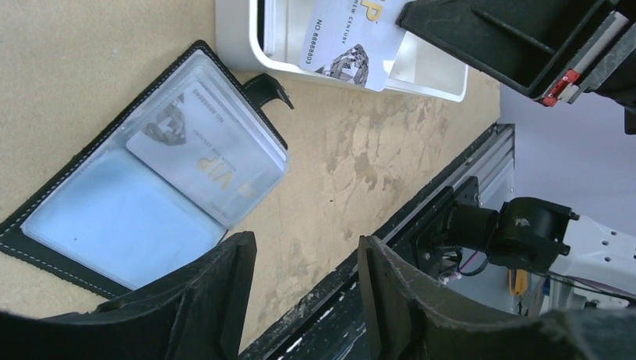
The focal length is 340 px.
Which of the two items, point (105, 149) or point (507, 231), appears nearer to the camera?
point (105, 149)

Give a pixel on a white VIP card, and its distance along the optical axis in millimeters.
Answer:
(351, 34), 188 millimeters

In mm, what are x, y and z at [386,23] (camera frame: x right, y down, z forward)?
(38, -86, 185)

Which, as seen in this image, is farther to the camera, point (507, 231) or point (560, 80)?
point (507, 231)

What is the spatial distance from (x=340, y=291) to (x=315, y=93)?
20.8 cm

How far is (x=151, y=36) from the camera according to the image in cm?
20.0

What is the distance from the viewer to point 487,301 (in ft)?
2.256

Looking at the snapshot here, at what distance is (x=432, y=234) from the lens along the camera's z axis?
46.2 centimetres

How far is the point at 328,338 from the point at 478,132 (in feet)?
1.361

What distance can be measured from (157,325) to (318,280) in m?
0.282

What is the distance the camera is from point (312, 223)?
1.039ft

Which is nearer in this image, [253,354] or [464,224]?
[253,354]

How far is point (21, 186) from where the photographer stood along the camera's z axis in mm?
169

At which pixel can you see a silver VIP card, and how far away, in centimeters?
(210, 162), 21.2 centimeters

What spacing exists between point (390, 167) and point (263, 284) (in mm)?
199

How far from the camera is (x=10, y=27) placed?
0.159 metres

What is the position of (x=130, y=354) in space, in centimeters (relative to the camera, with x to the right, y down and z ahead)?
(-3.1, 2.9, 5.5)

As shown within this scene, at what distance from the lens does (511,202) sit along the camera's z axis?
0.438m

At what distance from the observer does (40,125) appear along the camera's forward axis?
171mm
